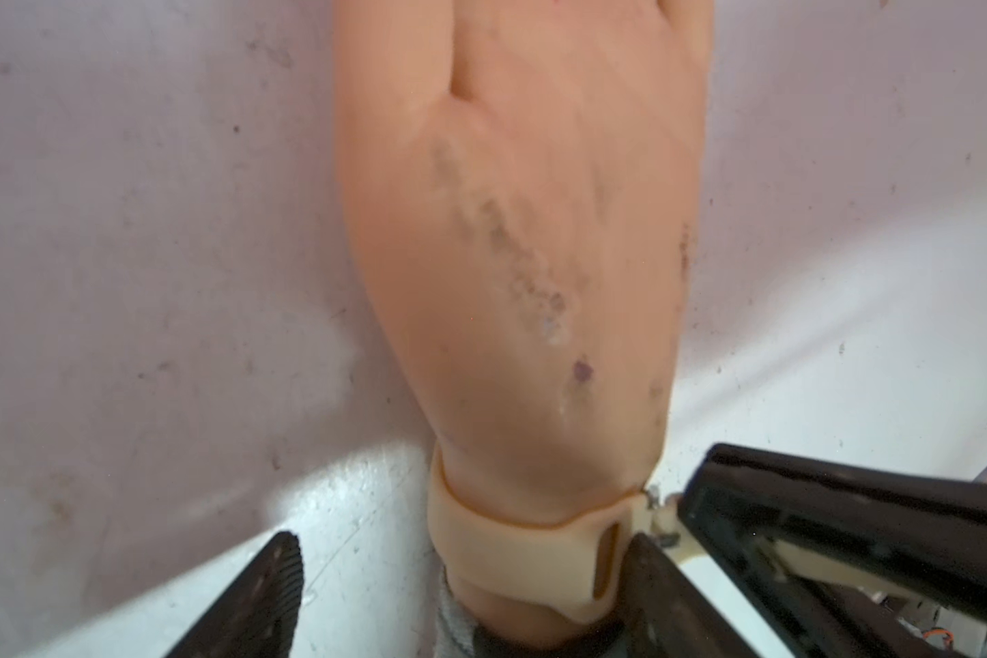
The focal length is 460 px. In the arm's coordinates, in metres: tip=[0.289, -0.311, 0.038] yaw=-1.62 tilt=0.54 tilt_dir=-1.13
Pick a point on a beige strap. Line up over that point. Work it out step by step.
Beige strap: at (511, 553)
Spot straight below the gripper: (446, 553)
Gap right in the image: about 0.010 m
Gap up in the image: about 0.003 m
Image right, in the arm's axes = (cos(yaw), sin(yaw)) = (cos(-1.62), sin(-1.62)) = (-0.049, -0.999)
Image up, in the arm's axes = (-sin(yaw), cos(yaw)) = (0.999, -0.049)
Move = gap right * image right + gap up * image up = 0.010 * (-0.049, -0.999) + 0.003 * (0.999, -0.049) = (0.003, -0.010) m
Target = tip + move = (0.289, -0.311) + (0.003, -0.010) = (0.292, -0.321) m
Length of the move = sqrt(0.003^2 + (-0.010)^2) = 0.010 m
Already lined up (within 0.02 m)? 0.010 < 0.02, so yes
